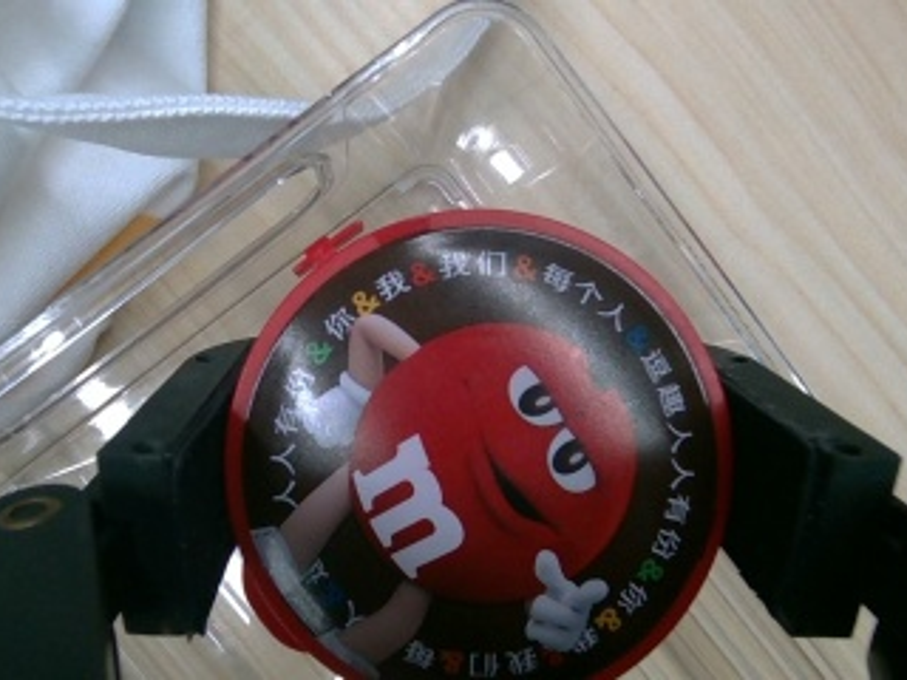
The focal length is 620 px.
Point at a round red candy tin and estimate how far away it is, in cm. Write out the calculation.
Position in the image: (480, 460)
Edge pixels: (231, 443), (727, 443)
Size in the image = 727 - 231 = 496 px
Physical size ~ 6.0 cm
Distance from the camera = focal length * physical size / size in the image = 620 * 6.0 / 496 = 7.5 cm
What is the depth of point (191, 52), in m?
0.16
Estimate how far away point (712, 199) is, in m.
0.18
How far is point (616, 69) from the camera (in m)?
0.17
